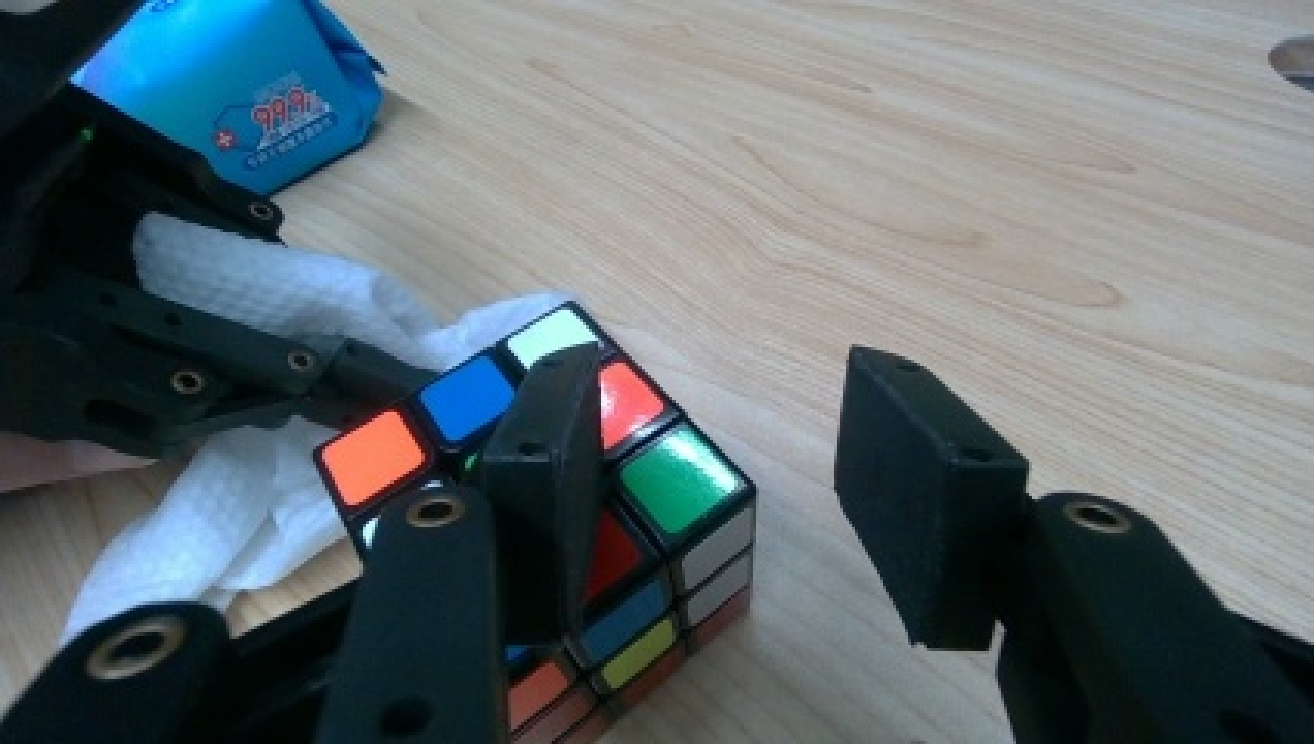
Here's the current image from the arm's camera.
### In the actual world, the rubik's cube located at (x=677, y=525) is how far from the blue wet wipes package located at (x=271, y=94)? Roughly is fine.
9 inches.

